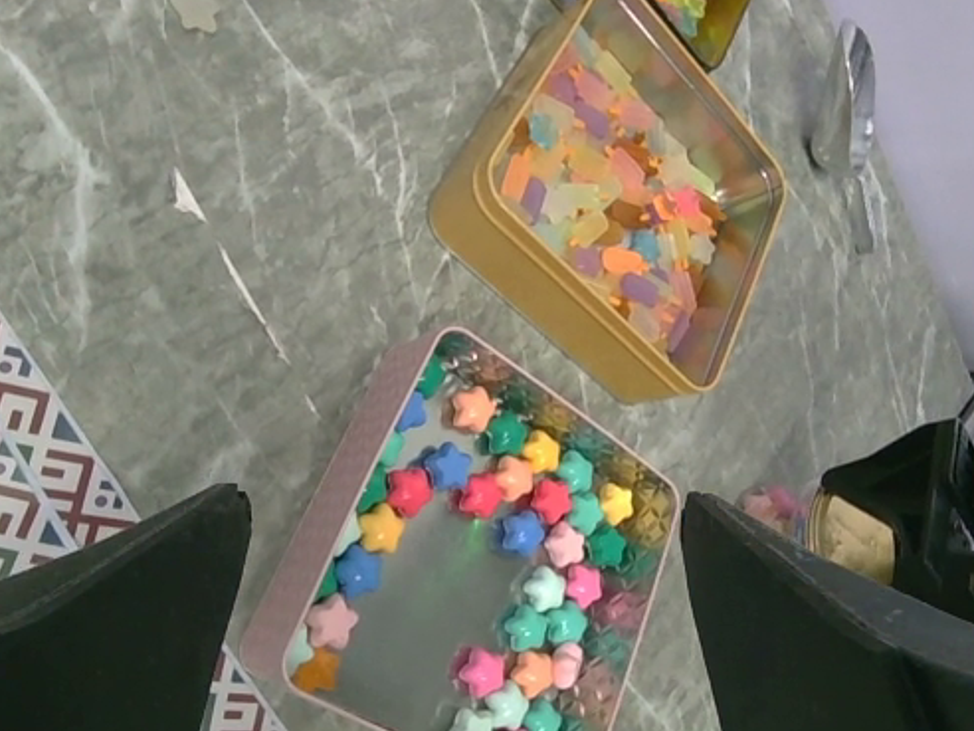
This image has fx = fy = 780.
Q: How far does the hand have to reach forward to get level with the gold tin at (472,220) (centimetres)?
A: Approximately 23.9 cm
